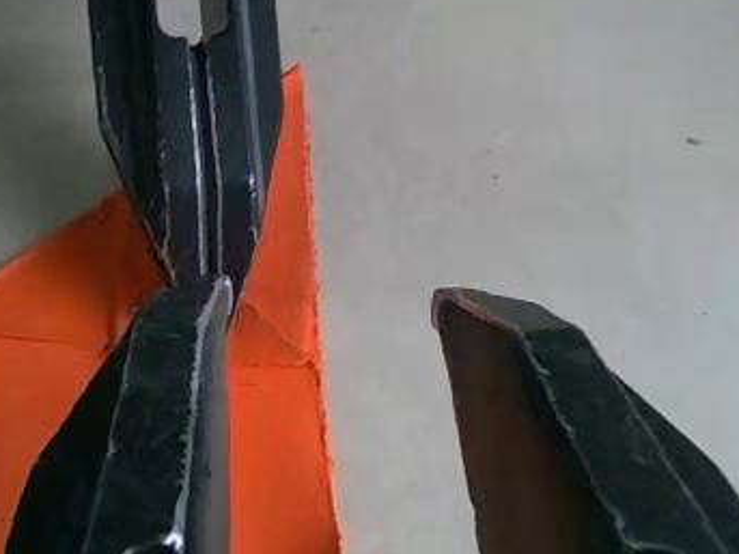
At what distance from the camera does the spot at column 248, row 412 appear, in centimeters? 14.7
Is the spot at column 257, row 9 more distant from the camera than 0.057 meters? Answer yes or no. yes
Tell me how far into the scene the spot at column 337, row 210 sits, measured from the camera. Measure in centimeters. 17.5
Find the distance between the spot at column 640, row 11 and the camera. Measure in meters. 0.240
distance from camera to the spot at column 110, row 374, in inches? 2.9
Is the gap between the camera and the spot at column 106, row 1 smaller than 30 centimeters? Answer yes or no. yes
